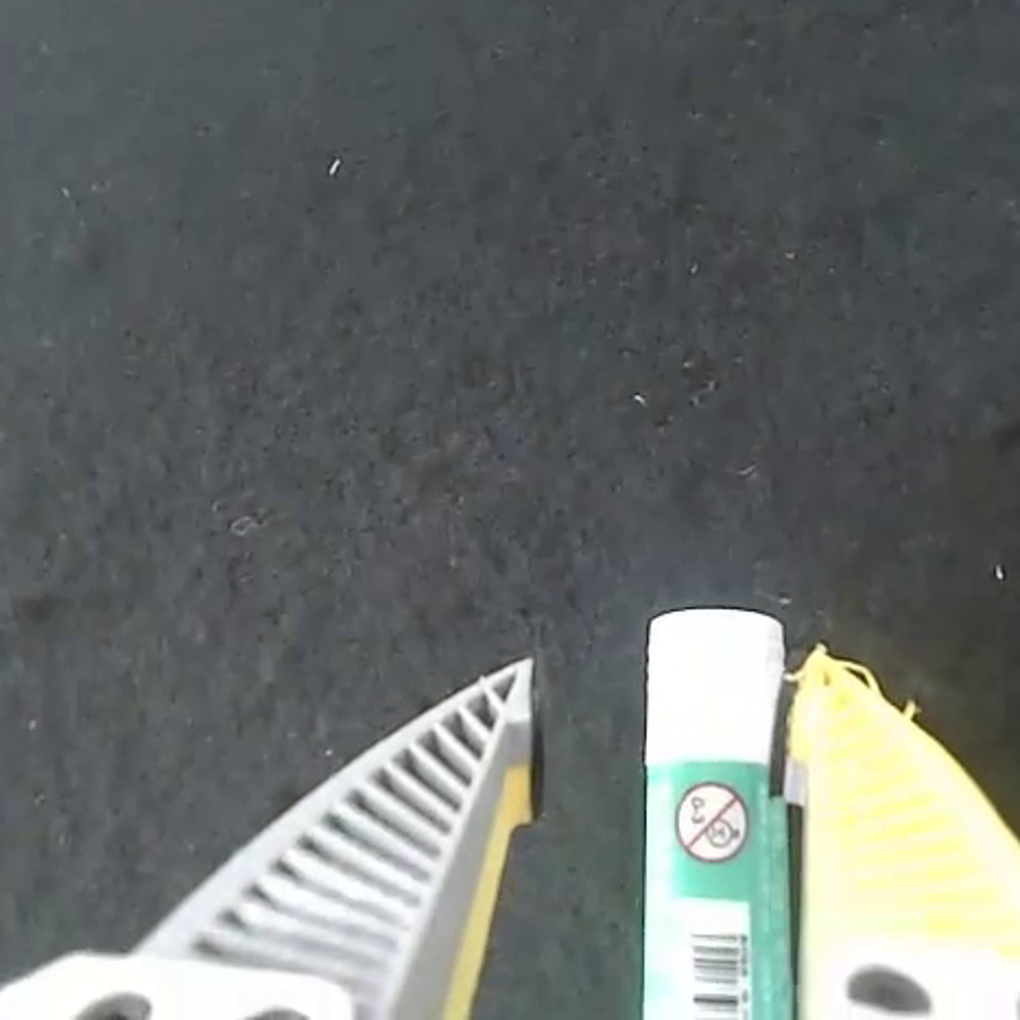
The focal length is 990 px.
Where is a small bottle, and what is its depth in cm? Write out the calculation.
Position in the image: (715, 822)
Opposite edges: (647, 814), (785, 814)
Size in pixels = 785 - 647 = 138 px
Actual size ≈ 1.9 cm
Distance = focal length · actual size / size in pixels = 990 · 1.9 / 138 = 13.6 cm
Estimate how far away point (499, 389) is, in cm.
20.1
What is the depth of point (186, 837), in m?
0.189
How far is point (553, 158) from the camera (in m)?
0.216
